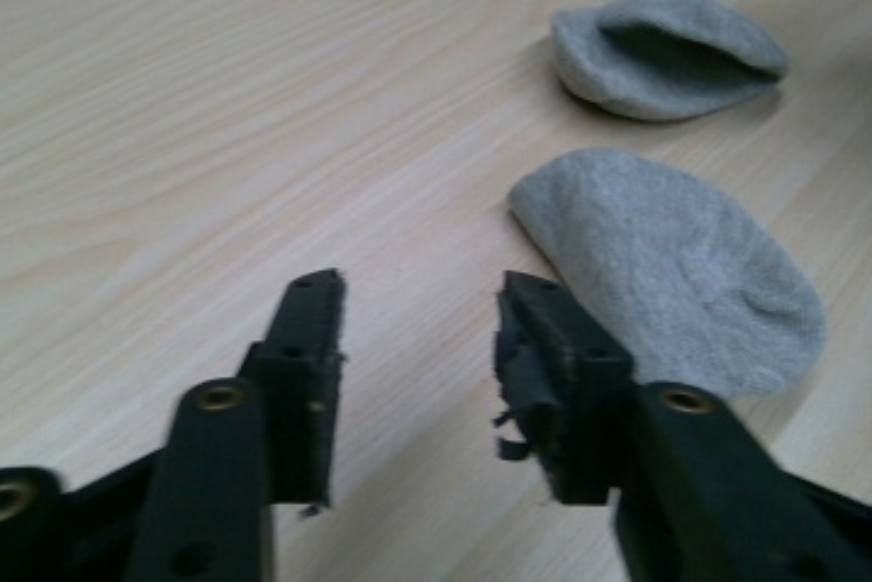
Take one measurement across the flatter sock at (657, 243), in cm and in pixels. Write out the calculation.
True size ≈ 8.2 cm
Edge pixels: (588, 149), (765, 390)
Size in the image = √((765 − 588)² + (390 − 149)²) = 299 px
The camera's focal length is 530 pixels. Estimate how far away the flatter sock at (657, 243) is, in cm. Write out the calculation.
Distance from the camera = focal length × true size ÷ size in the image = 530 × 8.2 ÷ 299 = 14.5 cm
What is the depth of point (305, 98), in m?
0.21
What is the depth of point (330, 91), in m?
0.21
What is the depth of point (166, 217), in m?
0.17
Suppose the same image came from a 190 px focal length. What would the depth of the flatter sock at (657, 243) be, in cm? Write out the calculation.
Distance from the camera = focal length × true size ÷ size in the image = 190 × 8.2 ÷ 299 = 5.2 cm
